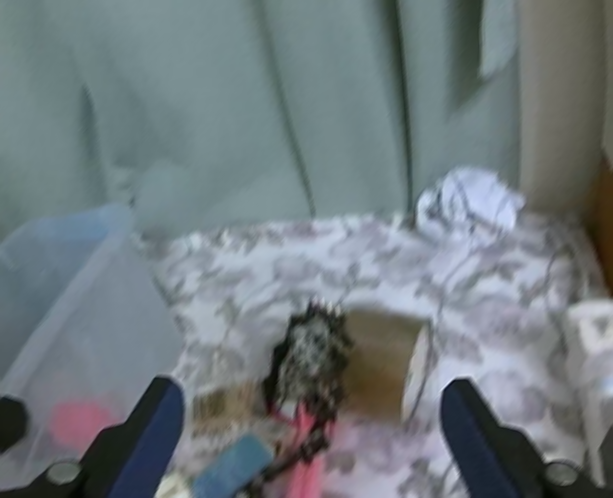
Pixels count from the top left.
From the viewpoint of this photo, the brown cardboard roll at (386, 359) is 11 inches away.
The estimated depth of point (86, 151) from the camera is 21 inches.
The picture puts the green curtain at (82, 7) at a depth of 15 inches.
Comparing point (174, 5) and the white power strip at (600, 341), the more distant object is point (174, 5).
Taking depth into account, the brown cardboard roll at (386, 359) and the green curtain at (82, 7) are 17 inches apart.
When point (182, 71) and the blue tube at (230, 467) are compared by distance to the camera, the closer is the blue tube at (230, 467).
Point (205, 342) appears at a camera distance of 18 inches.
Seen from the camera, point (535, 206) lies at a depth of 18 inches.
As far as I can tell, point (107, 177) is 23 inches from the camera.
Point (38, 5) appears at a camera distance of 16 inches.
